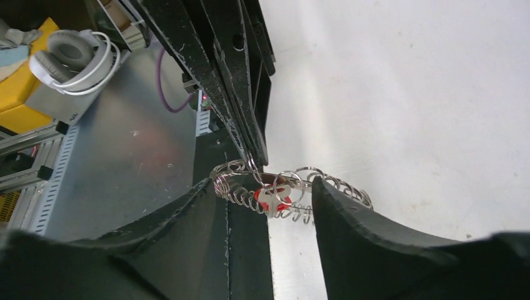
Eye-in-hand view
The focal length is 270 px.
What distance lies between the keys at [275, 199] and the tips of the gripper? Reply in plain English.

Roughly 42 mm.

